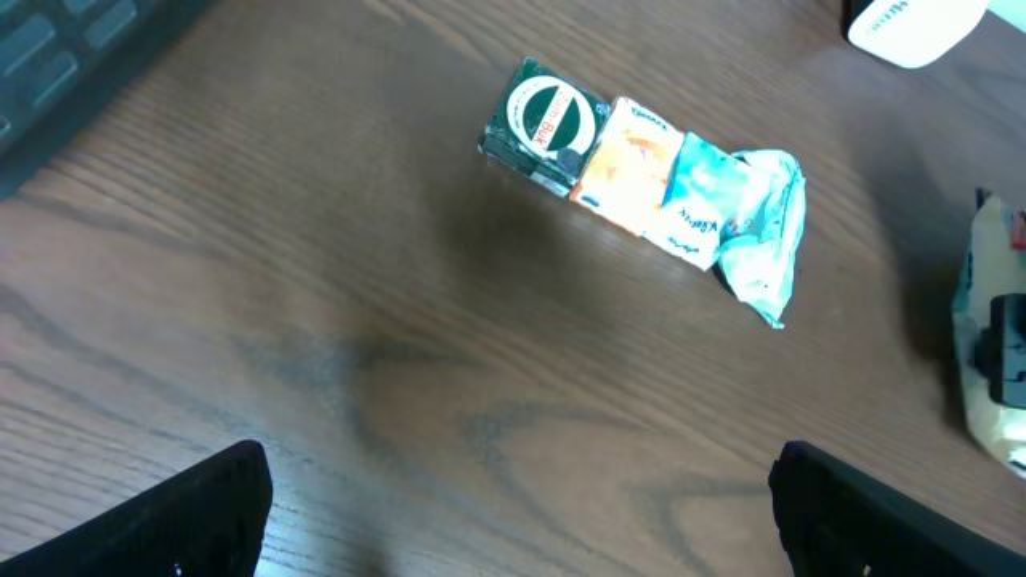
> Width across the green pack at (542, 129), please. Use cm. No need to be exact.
approximately 6cm
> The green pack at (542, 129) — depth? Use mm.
approximately 305mm
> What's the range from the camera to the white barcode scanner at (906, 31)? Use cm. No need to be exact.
approximately 42cm
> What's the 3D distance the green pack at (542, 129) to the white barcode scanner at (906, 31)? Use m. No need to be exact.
approximately 0.35m
